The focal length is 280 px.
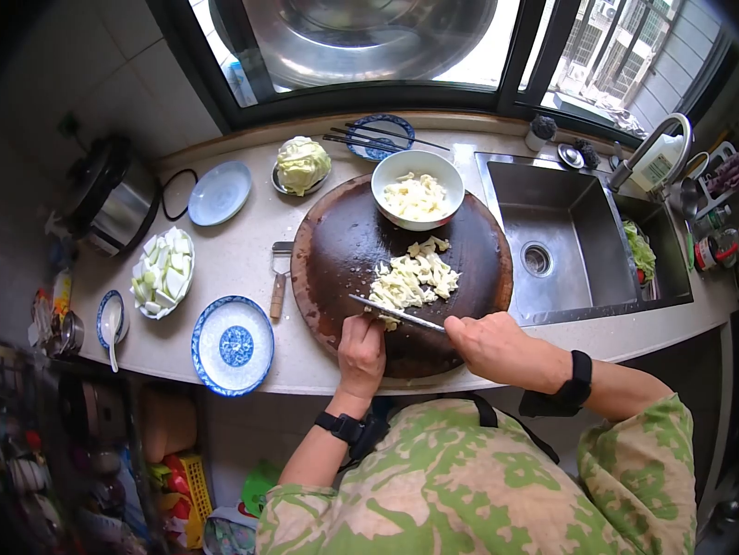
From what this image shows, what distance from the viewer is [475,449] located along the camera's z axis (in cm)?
25.6

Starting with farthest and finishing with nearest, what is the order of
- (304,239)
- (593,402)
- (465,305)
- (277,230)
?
(277,230), (304,239), (465,305), (593,402)

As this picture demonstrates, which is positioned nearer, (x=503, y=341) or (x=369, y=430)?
(x=503, y=341)

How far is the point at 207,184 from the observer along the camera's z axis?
58.9 cm

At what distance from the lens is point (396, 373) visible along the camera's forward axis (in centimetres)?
42.1

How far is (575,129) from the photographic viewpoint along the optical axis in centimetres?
55.5

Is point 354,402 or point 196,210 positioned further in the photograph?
point 196,210

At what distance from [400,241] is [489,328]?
239 mm

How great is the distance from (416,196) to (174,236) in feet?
1.62

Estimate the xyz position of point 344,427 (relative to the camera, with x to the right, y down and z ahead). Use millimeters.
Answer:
(-36, 207, 353)

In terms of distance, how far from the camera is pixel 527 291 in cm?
67.0

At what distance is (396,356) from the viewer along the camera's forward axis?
0.42 metres

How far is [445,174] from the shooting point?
47.5 centimetres

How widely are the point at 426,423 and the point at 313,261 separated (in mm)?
319

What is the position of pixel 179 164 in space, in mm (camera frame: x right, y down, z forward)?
(-541, -324, 627)

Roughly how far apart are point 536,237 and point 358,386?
26.13 inches

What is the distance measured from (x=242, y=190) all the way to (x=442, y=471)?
0.64 metres

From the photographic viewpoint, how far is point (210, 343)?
48.1 cm

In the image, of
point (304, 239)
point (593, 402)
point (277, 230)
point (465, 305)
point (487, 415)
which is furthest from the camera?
point (277, 230)

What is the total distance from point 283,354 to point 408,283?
0.25 metres

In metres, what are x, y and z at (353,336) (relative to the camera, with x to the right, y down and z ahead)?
(-0.022, 0.079, 0.378)

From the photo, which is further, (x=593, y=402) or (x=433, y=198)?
(x=433, y=198)

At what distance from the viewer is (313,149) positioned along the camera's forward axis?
0.50 meters
